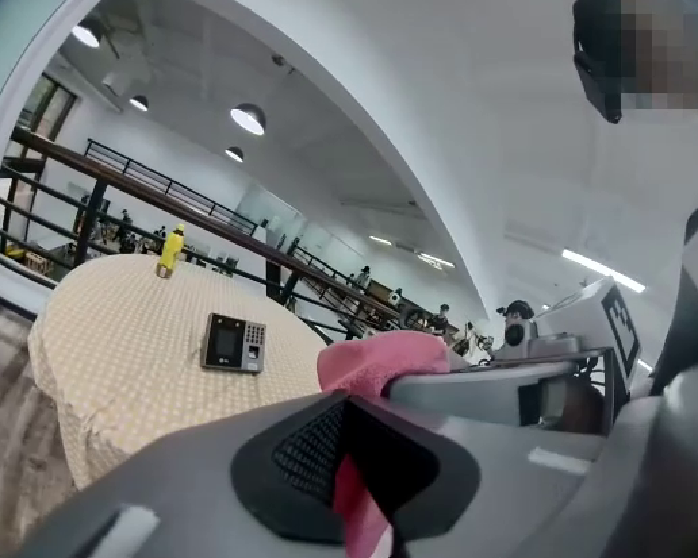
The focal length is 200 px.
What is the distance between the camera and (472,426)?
0.06m

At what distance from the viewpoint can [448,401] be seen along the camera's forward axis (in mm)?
73

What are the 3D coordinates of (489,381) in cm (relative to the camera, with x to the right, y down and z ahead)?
(5.8, 4.1, 6.8)

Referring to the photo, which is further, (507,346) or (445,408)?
(507,346)

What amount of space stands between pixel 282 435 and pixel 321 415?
0.02 metres

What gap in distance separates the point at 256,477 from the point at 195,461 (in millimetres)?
21

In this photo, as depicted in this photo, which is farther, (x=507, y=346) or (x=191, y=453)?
(x=507, y=346)

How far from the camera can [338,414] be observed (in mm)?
88

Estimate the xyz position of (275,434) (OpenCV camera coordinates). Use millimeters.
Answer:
(-26, 54, 57)

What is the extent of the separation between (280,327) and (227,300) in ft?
0.62

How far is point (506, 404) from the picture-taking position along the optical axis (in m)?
0.06

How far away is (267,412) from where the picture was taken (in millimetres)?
72

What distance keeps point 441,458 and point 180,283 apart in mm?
689

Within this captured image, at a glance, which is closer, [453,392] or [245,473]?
[245,473]

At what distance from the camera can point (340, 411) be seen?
89mm

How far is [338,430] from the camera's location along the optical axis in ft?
0.29

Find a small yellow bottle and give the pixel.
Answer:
[167,251]

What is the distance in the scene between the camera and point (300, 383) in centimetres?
47.5
